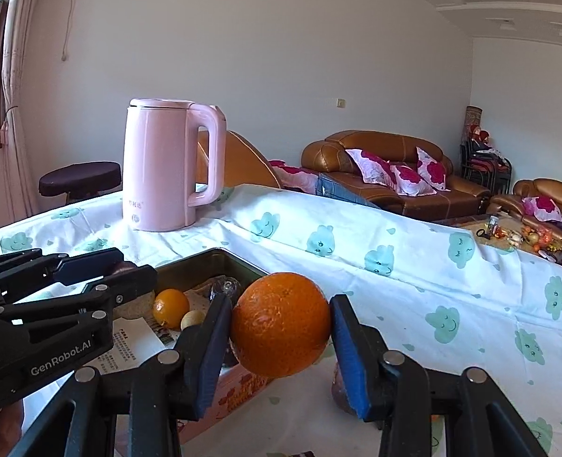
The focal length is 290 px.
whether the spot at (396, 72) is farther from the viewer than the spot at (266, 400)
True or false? True.
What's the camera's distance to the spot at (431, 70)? Around 2.9 metres.
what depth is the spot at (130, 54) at Around 1.7 metres.
